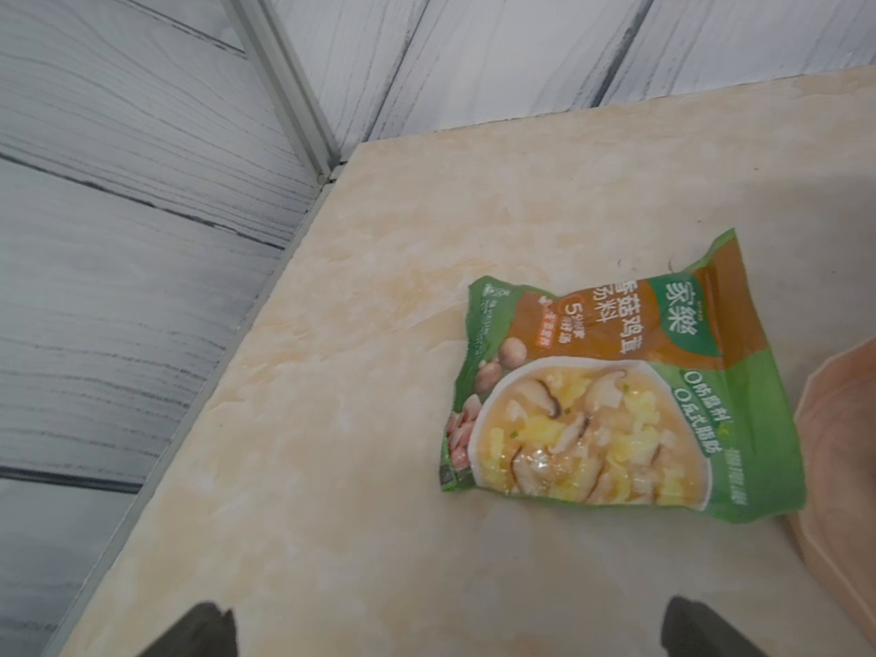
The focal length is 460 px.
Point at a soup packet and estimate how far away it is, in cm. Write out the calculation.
Pixel: (622, 401)
Edge pixels: (446, 430), (776, 369)
Size in pixels = sqrt((776 - 446)**2 + (430 - 369)**2) = 336 px
Physical size ~ 13.9 cm
Depth = focal length * physical size / size in pixels = 460 * 13.9 / 336 = 19.0 cm
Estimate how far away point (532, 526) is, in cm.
19.8
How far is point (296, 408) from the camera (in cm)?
27.9
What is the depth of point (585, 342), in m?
0.227
